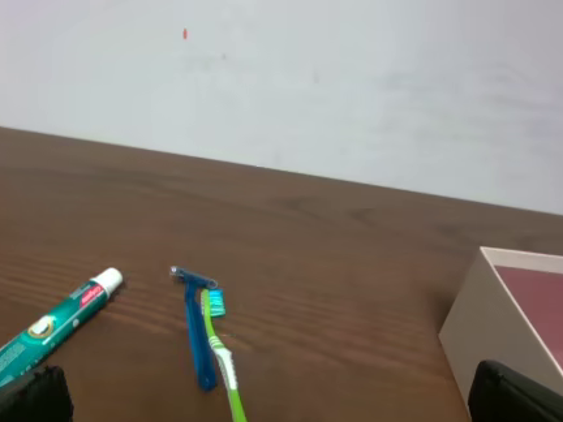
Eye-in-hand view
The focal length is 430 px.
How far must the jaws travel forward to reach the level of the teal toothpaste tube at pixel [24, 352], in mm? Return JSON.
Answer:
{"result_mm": 147}
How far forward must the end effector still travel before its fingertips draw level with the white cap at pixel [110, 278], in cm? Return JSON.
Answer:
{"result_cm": 22.4}
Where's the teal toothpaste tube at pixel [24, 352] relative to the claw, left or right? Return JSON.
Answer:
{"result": "left"}
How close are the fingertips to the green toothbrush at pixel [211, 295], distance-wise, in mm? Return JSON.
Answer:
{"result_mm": 265}
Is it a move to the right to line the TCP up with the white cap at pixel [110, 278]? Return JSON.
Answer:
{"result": false}
